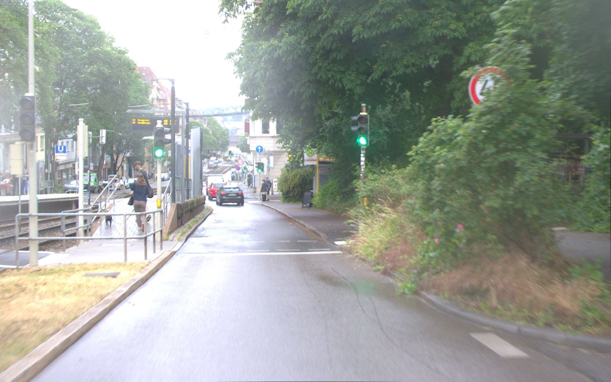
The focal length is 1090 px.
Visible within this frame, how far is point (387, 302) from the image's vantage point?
14.1 meters

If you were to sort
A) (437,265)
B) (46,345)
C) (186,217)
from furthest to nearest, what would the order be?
(186,217) → (437,265) → (46,345)

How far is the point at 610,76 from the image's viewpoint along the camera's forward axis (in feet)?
41.0

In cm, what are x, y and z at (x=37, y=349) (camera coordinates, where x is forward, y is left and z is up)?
(1012, 247, -150)

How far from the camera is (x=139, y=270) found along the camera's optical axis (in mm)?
18527

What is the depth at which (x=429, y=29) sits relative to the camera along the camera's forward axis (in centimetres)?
3318

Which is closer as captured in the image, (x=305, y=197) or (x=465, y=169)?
(x=465, y=169)

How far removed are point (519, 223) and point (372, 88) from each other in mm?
19083

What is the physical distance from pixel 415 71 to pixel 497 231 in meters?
20.6

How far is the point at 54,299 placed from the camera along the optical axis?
548 inches

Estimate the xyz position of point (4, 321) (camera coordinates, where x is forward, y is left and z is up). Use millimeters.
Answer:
(11988, 3284, -1471)

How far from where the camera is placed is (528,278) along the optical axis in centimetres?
1178

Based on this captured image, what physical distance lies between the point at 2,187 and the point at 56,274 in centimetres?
3598

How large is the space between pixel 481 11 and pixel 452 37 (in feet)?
4.55

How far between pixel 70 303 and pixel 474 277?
199 inches

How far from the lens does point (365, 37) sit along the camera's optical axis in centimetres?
2840

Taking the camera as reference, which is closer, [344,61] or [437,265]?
[437,265]

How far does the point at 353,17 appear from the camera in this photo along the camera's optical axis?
28907 mm

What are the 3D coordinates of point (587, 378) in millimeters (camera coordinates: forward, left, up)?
(8532, -2224, -1490)

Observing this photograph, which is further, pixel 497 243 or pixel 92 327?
pixel 497 243

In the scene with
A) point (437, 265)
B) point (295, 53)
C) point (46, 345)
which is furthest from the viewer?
point (295, 53)

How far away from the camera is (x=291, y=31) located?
1245 inches

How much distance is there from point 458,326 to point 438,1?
16.7 meters
